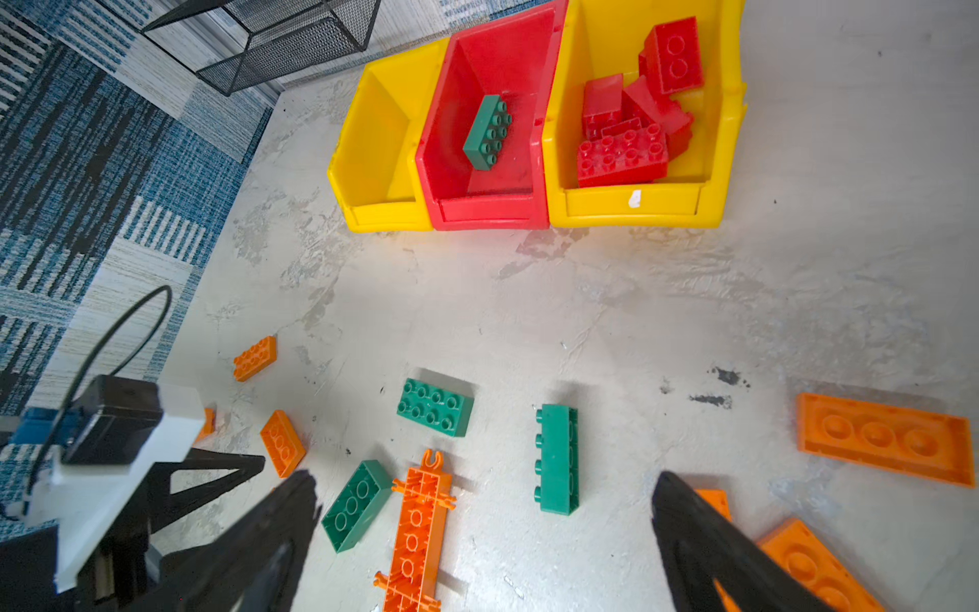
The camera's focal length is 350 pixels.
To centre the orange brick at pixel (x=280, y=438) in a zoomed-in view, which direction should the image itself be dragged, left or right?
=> Right.
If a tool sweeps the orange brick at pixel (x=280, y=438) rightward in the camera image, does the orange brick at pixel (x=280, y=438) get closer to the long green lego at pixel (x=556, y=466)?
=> Yes.
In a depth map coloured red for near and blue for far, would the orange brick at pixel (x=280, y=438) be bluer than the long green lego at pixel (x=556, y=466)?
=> Yes.
